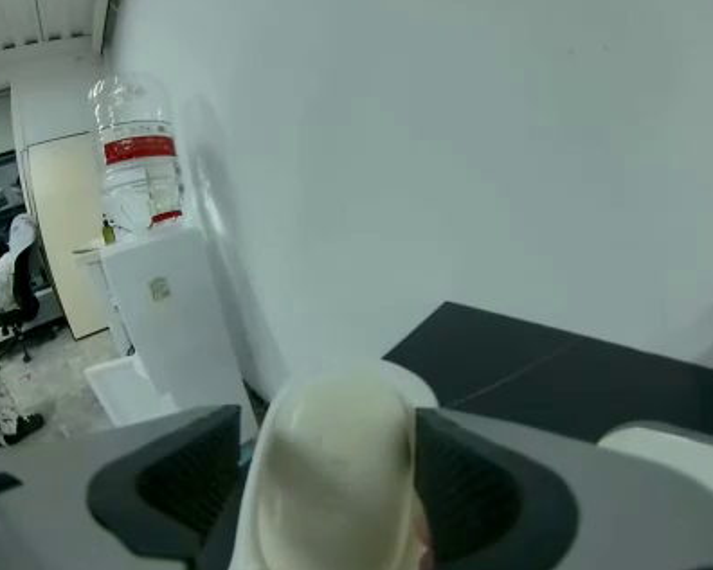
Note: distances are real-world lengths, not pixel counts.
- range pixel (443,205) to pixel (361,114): 16.5 centimeters
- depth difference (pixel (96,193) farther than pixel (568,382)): 149.0 centimeters
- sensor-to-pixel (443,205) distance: 30.4 centimeters
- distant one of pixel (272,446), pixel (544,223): Pixel (544,223)
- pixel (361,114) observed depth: 32.2 centimeters
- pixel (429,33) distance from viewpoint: 22.7 centimeters
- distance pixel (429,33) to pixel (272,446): 37.4 centimeters
